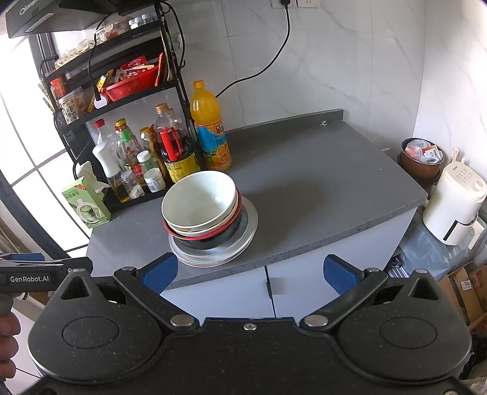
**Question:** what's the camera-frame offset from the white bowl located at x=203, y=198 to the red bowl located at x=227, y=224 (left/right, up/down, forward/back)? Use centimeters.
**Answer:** 6.3 right, 4.9 down, 9.3 back

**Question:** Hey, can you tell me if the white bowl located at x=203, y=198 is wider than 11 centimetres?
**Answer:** Yes.

